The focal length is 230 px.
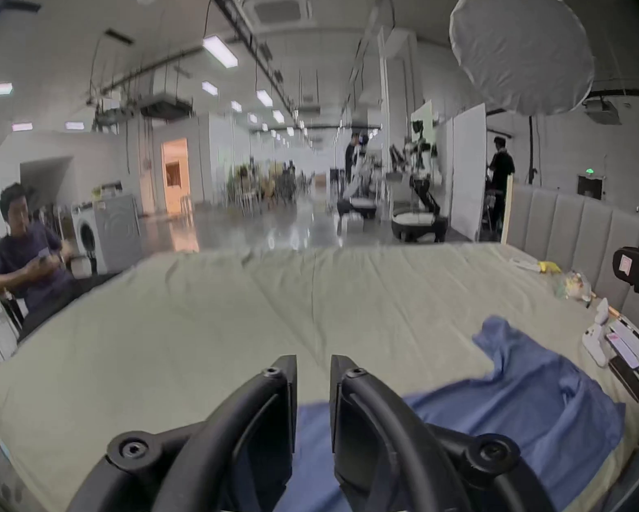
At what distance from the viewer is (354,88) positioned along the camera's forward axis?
6.16 metres

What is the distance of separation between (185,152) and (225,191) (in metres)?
1.92

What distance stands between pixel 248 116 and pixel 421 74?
216.37 inches

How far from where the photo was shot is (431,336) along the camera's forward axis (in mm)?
464

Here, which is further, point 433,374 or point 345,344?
point 345,344

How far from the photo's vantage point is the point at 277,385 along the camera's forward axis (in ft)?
0.26

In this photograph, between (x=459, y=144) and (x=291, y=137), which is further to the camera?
(x=291, y=137)

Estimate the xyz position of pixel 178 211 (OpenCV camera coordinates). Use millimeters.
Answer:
(-4264, -1349, 6156)

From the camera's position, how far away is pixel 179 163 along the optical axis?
612.1cm

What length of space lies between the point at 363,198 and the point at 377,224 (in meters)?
0.68

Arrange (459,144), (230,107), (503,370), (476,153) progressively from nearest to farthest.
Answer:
(503,370) < (476,153) < (459,144) < (230,107)

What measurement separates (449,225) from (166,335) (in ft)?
12.78

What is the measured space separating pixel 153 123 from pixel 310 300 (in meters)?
8.53

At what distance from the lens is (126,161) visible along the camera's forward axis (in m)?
5.09

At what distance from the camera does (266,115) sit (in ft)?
21.72

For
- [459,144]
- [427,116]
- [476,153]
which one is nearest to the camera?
[476,153]

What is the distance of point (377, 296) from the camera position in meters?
0.64

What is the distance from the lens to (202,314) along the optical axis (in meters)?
0.56

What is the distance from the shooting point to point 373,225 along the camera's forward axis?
3.77m

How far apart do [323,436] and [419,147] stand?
2.91 metres

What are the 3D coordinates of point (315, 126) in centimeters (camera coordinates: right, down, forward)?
(-10.6, -428.3, 691.6)

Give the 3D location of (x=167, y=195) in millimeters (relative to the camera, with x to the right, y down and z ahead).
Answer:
(-4880, -1939, 6269)
